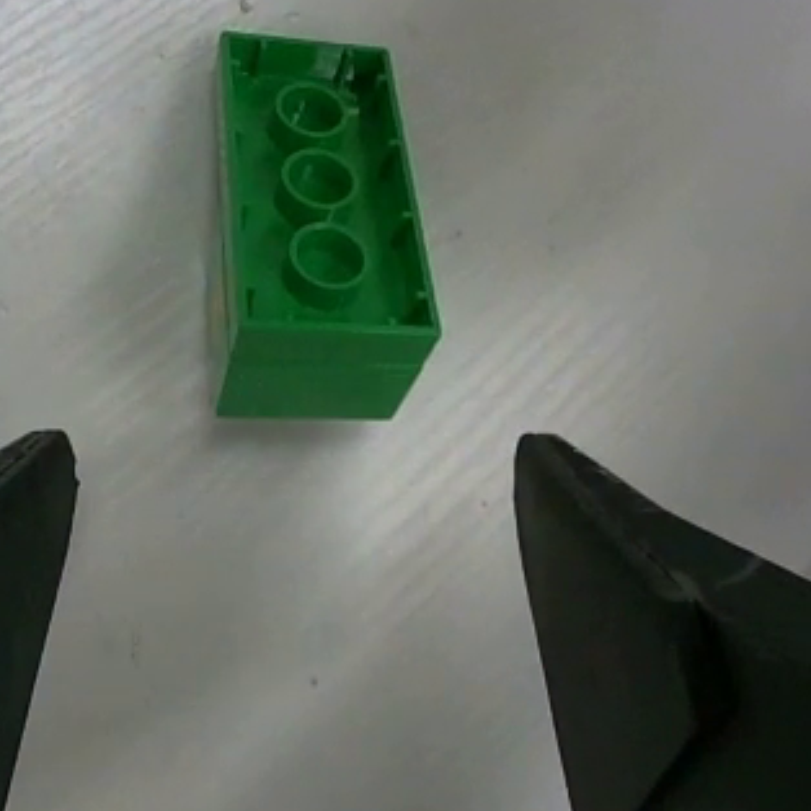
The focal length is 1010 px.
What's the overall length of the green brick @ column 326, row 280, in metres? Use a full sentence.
Based on the photo, the length of the green brick @ column 326, row 280 is estimated at 0.069 meters.
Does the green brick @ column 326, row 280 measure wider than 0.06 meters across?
No.
